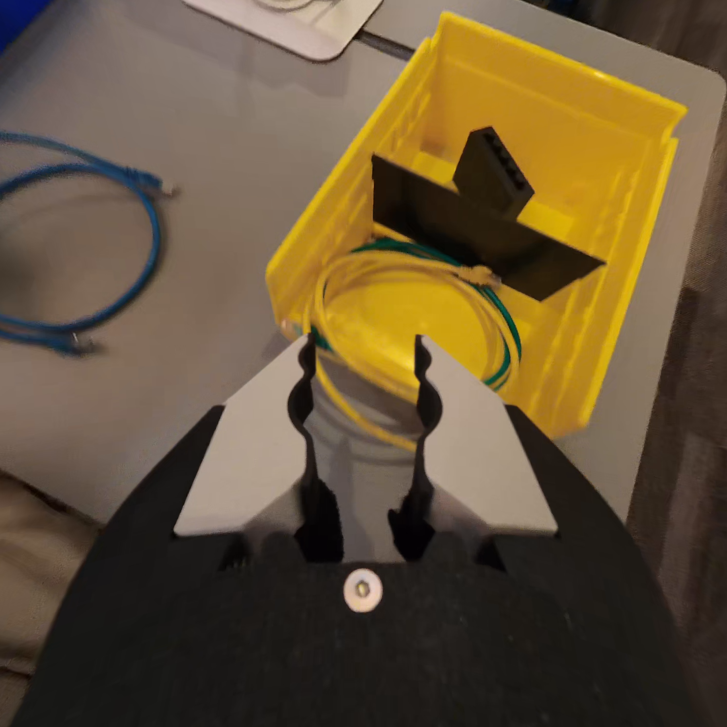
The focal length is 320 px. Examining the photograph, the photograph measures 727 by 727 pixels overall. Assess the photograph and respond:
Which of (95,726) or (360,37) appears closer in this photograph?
(95,726)

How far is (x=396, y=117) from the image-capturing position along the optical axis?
0.27 meters

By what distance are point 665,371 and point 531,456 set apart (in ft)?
4.31

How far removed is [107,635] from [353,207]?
0.28 metres

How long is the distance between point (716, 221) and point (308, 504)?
1.79 m

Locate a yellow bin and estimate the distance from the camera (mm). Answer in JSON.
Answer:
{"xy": [631, 243], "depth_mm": 225}

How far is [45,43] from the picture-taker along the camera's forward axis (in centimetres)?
38.4

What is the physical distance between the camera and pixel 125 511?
66mm

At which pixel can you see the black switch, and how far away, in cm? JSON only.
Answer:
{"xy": [493, 173], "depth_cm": 29.1}

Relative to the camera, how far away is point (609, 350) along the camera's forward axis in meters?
0.19

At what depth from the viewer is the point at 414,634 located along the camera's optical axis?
0.04 m

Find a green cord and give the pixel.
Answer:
(513, 330)

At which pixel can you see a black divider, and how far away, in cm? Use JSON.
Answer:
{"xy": [474, 235], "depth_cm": 27.6}

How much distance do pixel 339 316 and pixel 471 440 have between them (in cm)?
23.5

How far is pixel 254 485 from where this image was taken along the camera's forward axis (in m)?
0.07

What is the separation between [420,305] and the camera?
307mm

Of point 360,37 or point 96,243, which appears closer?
point 96,243

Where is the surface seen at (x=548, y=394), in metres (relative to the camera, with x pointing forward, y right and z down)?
(0.224, 0.131, 0.022)

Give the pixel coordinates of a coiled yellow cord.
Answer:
(400,260)

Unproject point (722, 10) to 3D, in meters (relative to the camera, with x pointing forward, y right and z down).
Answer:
(1.474, 1.645, -1.616)

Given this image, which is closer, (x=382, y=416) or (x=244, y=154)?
(x=382, y=416)

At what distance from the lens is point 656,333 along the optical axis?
310 mm
